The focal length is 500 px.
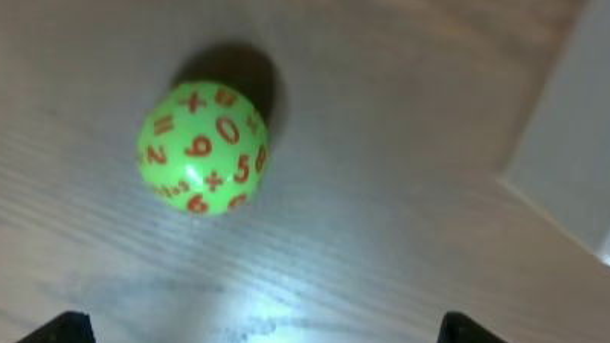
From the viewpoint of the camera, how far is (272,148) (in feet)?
0.93

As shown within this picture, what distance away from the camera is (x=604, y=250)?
0.624 ft

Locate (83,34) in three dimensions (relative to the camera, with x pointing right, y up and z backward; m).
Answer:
(-0.124, 0.076, -0.263)

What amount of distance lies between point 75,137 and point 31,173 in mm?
38

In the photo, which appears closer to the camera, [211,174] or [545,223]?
[211,174]

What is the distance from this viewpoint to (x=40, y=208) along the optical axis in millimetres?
293

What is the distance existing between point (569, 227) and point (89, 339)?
7.62 inches

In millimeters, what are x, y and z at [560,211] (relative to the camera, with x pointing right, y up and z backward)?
(110, -17, -226)

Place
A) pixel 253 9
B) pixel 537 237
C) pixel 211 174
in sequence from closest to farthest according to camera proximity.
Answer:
pixel 211 174
pixel 253 9
pixel 537 237

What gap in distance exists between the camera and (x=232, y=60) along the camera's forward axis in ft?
0.88

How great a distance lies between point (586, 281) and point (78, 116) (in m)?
0.32

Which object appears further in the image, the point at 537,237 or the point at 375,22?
the point at 537,237

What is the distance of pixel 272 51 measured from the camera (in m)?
0.27

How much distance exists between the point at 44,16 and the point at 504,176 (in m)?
0.27

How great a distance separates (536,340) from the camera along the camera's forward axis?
1.066 feet

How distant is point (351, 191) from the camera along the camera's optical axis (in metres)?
0.29

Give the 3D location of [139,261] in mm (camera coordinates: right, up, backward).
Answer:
(-105, -57, -305)

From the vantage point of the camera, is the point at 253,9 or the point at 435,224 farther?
the point at 435,224

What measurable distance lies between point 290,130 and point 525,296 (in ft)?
0.58

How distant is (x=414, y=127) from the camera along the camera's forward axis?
28.3 centimetres

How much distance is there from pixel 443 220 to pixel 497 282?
5.4 cm

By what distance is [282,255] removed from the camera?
0.30 meters

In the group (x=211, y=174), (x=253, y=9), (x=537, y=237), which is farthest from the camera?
(x=537, y=237)
